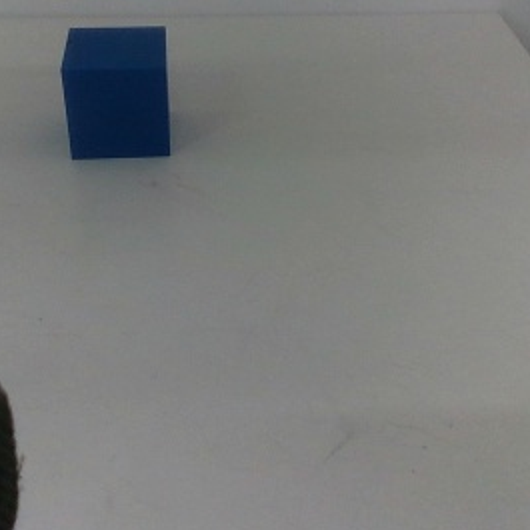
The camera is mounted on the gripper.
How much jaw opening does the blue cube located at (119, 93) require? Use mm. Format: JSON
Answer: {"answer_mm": 50}
